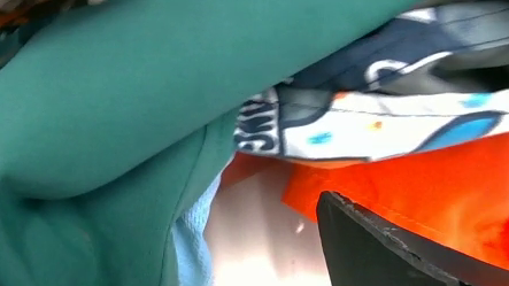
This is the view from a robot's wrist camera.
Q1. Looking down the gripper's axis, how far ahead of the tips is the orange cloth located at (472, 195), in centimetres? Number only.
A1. 2

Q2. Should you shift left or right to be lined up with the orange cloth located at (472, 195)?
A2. right

